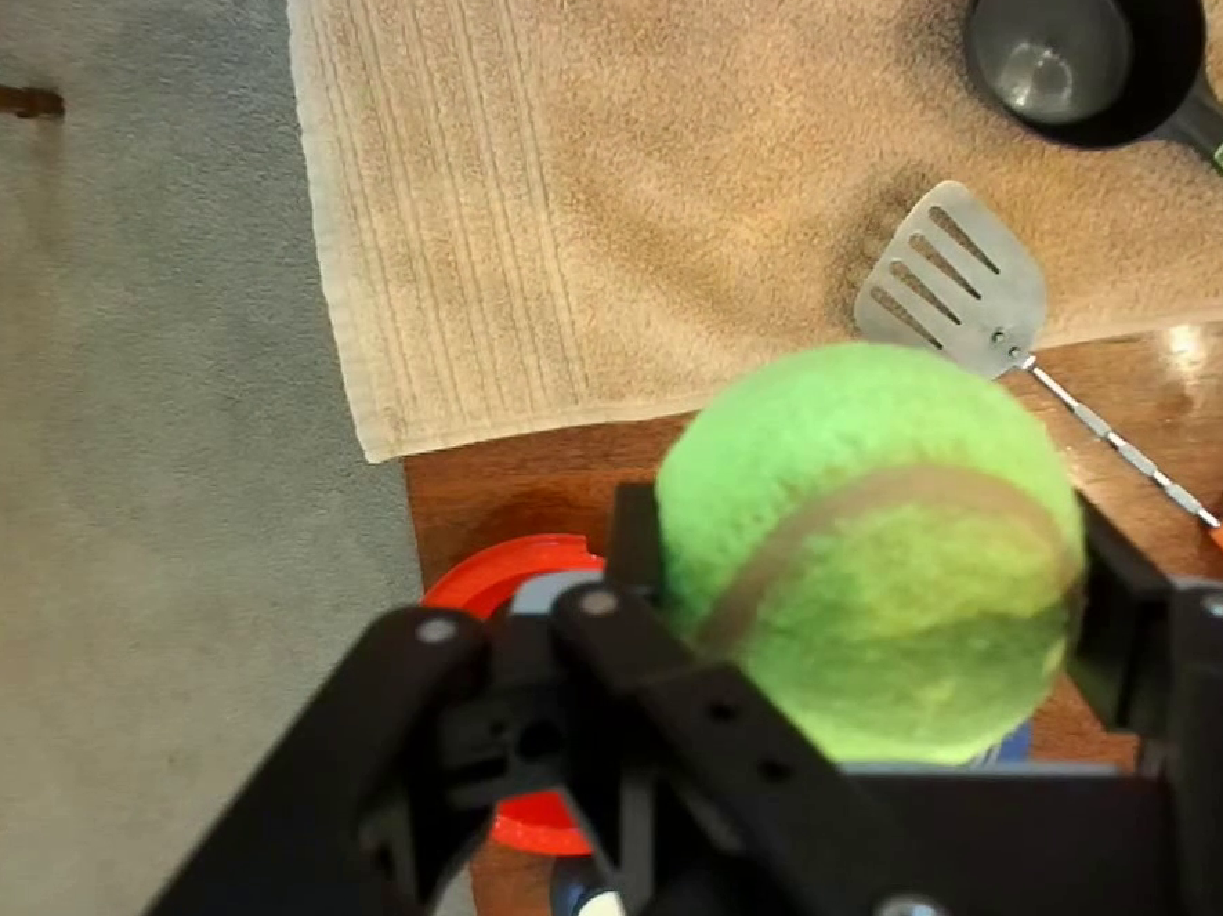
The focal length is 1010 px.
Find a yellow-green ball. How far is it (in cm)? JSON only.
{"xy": [869, 556], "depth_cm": 13.5}
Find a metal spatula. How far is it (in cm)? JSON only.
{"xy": [959, 278], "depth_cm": 42.1}
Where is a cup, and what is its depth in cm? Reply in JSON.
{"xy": [1089, 35], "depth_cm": 41.0}
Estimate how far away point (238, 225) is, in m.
1.255
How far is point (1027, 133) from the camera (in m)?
0.421
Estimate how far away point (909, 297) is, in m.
0.419
